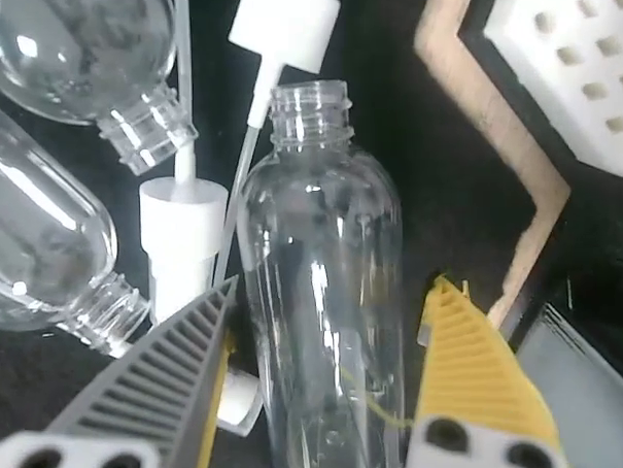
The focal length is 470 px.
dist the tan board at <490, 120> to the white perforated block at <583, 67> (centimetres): 2.7
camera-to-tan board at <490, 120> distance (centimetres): 14.0
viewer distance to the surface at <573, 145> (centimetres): 13.7
